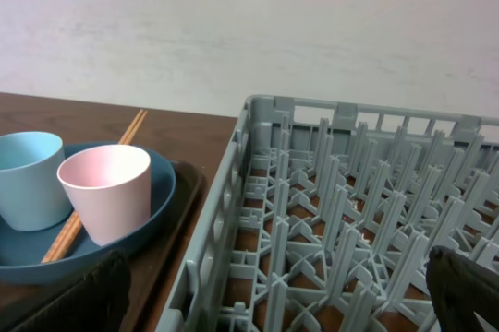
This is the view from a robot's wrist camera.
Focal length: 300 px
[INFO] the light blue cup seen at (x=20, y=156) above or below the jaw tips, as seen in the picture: above
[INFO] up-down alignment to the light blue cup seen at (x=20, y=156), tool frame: down by 2in
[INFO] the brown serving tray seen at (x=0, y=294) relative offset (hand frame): left by 9in, down by 5in, forward by 4in
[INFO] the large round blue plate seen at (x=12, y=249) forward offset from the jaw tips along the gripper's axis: 6in
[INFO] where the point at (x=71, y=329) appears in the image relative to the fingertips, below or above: below
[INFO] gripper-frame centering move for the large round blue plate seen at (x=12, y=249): left by 10in, down by 5in
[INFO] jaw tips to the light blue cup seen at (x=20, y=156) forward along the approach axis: 8in
